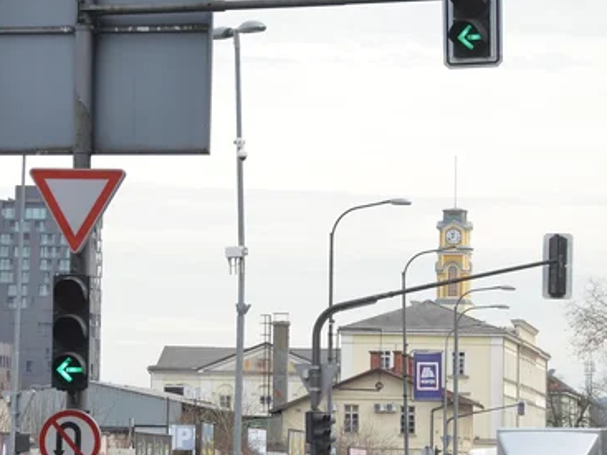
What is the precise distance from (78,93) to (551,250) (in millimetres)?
18307

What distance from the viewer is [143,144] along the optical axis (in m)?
15.1

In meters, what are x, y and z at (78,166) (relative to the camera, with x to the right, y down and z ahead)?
(-1.90, -0.52, 15.03)

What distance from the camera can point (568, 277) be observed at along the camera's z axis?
32.0 meters

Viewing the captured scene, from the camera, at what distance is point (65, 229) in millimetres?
14226

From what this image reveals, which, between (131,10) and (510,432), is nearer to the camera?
(131,10)

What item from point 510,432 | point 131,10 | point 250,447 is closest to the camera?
point 131,10

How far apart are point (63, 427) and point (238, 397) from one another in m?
16.5

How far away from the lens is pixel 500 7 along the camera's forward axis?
13.7 metres

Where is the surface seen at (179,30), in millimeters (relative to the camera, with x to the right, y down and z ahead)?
(-1064, -1688, 15251)

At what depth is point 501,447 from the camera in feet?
135

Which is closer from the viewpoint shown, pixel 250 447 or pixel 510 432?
pixel 510 432

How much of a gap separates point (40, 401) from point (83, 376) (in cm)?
6641

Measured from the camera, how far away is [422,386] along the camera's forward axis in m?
67.2

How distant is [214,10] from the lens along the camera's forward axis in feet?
49.1

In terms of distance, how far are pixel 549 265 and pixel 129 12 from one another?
1819 centimetres

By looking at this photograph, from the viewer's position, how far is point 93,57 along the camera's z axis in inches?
604

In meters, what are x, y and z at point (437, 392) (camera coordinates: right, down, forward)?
(5.03, 6.22, 66.85)

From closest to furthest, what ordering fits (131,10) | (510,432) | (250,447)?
(131,10), (510,432), (250,447)

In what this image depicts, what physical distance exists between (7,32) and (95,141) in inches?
49.5

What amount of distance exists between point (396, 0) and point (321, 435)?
55.6 feet

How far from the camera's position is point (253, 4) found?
14.6 meters
